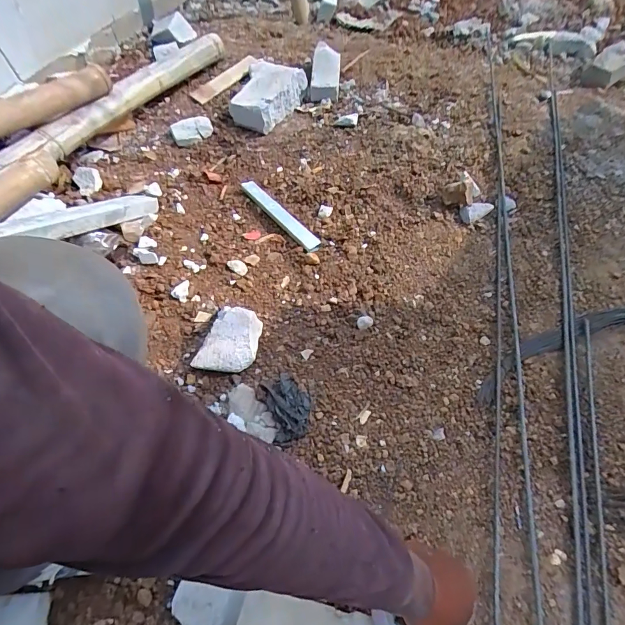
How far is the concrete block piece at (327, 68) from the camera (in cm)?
105.2
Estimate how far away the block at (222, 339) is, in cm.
65.9
